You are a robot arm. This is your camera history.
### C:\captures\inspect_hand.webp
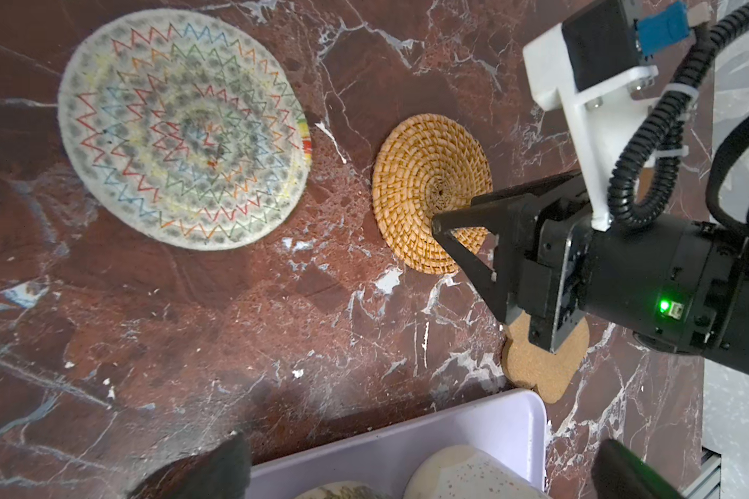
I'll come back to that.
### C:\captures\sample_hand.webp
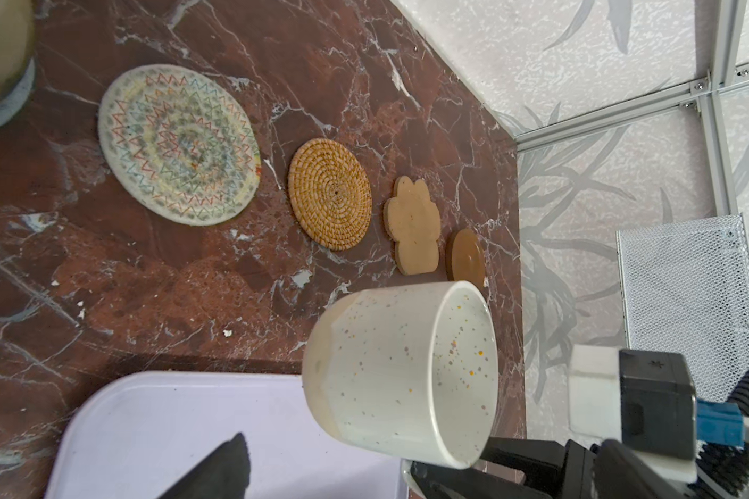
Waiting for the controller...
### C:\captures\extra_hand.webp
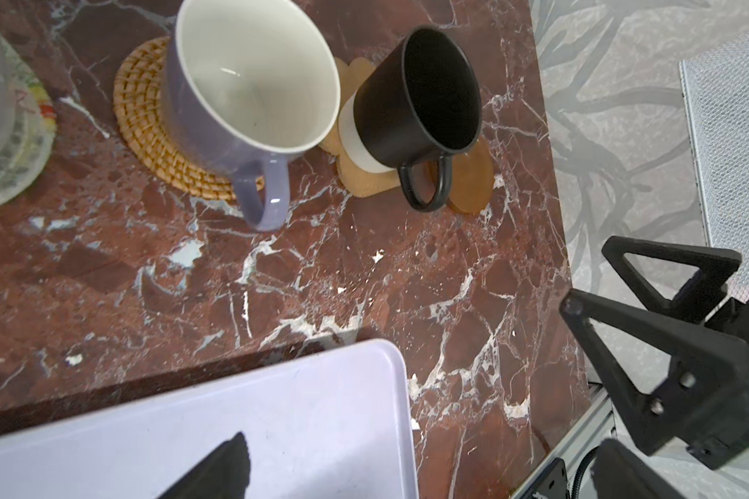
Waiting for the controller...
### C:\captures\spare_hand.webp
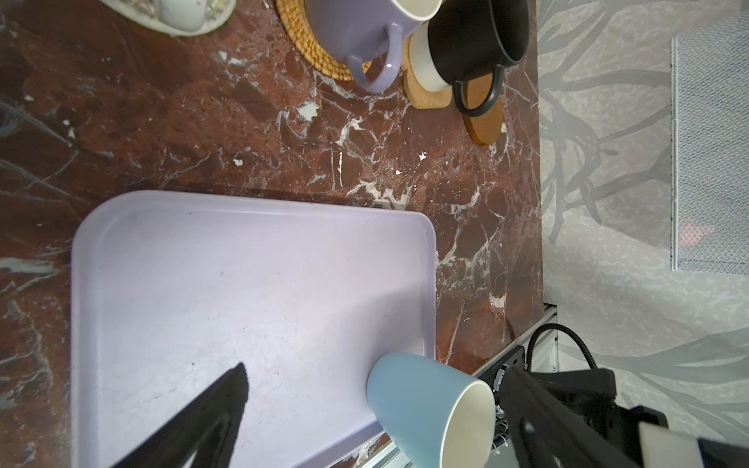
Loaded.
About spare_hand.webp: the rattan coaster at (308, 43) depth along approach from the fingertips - 0.218 m
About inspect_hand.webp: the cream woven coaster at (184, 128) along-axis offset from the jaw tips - 0.120 m
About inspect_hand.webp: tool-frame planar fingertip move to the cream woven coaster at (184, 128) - Left by 0.111 m and up by 0.062 m
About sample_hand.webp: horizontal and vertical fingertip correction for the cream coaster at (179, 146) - Left by 0.167 m and up by 0.039 m
